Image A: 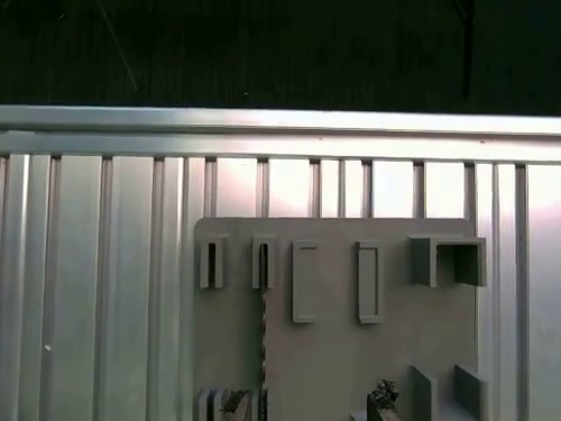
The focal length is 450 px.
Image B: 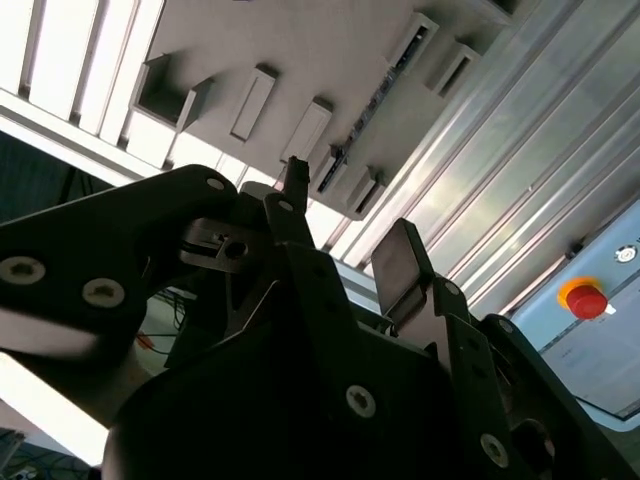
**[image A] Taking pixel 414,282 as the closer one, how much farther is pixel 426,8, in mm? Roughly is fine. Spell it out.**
Eight hundred forty-eight millimetres.

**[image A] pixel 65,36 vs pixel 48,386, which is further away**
Pixel 65,36.

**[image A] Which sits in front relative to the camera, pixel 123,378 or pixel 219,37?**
Pixel 123,378.

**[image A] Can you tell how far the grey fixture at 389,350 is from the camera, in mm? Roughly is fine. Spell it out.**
Three hundred twenty-five millimetres.

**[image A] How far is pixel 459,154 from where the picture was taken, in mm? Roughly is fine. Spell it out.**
Three hundred forty-two millimetres.

